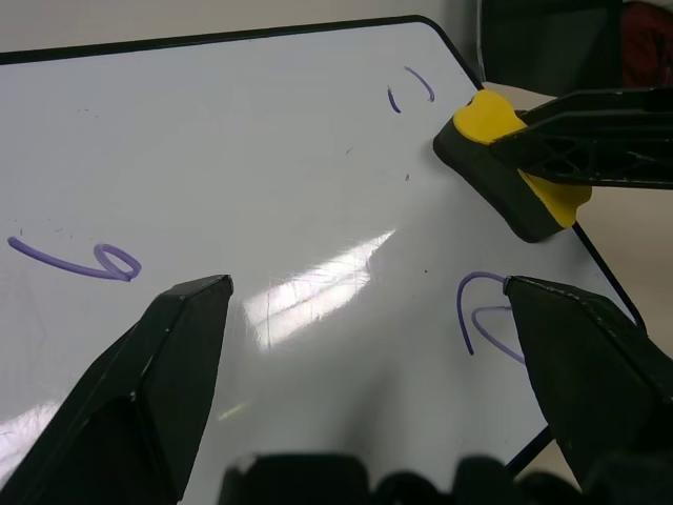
- Next: the double hook seen at (475, 320) or the looped squiggle seen at (85, 270), which is closer to the camera?
- The looped squiggle.
- Distance of point (13, 259) from the lens?
- About 113 mm.
- From this vantage point, how far off is point (74, 91)?
- About 141 mm.
- Is point (440, 258) nearer the camera than point (525, 280) is? Answer yes or no.
- No.
- Depth reading at point (426, 178)?
- About 185 mm.
- Point (320, 239) closer than point (213, 340)? Answer yes or no.
- No.
